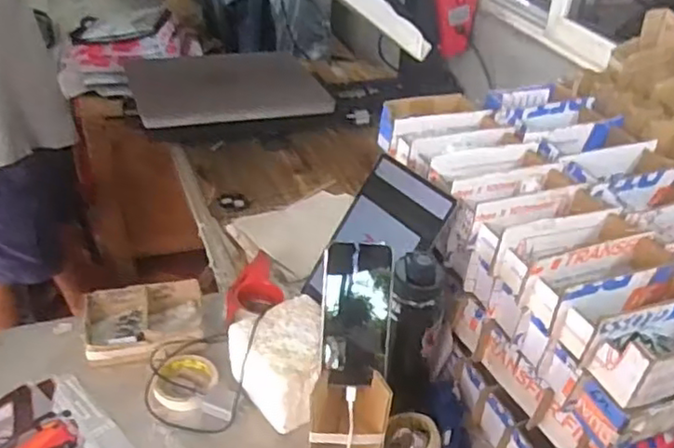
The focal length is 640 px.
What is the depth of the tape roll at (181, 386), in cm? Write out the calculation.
Opposite edges: (152, 382), (218, 382)
Real size parallel to the image plane: about 10.0 cm
Apparent size = 218 - 152 = 66 px
Depth = focal length * real size / apparent size = 640 * 10.0 / 66 = 97.0 cm
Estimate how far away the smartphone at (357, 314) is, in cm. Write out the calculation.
Opposite edges: (358, 245), (355, 387)
Real size parallel to the image plane: about 16.6 cm
Apparent size = sqrt((358 - 355)^2 + (387 - 245)^2) = 142 px
Depth = focal length * real size / apparent size = 640 * 16.6 / 142 = 74.8 cm
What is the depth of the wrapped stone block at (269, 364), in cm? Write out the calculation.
Opposite edges: (284, 300), (284, 434)
Real size parallel to the image plane: about 19.7 cm
Apparent size = 434 - 300 = 134 px
Depth = focal length * real size / apparent size = 640 * 19.7 / 134 = 94.1 cm
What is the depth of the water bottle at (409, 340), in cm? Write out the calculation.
Opposite edges: (419, 250), (410, 412)
Real size parallel to the image plane: about 21.6 cm
Apparent size = sqrt((419 - 410)^2 + (412 - 250)^2) = 162 px
Depth = focal length * real size / apparent size = 640 * 21.6 / 162 = 85.3 cm
